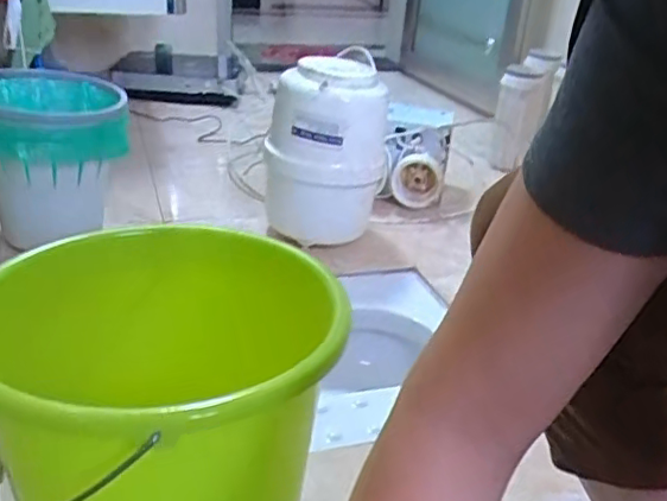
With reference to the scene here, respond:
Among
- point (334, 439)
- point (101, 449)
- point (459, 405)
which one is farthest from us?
point (334, 439)

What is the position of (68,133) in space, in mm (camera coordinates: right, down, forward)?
(-410, -180, 1046)

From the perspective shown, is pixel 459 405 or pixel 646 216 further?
pixel 459 405

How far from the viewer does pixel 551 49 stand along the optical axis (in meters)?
1.999

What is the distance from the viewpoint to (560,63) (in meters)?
1.958

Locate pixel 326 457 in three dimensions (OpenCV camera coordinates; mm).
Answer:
(-8, 257, 840)

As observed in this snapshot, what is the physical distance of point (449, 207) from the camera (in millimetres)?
1546

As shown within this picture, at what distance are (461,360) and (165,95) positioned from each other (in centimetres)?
190.7

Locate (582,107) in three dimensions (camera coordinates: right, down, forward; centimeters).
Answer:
(10.5, -6.0, 28.5)

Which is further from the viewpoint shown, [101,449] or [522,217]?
[101,449]

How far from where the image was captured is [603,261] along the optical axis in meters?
0.288

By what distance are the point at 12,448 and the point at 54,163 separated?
70.9 centimetres

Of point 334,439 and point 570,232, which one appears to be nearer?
point 570,232

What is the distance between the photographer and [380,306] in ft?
3.878

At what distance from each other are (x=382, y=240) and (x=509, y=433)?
109.1cm

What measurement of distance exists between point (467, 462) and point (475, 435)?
15 millimetres

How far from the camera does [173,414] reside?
44.6cm

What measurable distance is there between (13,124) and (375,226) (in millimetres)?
722

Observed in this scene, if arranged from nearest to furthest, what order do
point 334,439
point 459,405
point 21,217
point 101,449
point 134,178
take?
1. point 459,405
2. point 101,449
3. point 334,439
4. point 21,217
5. point 134,178

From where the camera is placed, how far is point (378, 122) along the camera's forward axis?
135.0 cm

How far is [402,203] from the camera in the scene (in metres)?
1.519

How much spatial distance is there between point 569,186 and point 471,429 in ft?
0.418

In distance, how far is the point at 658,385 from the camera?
1.671 ft
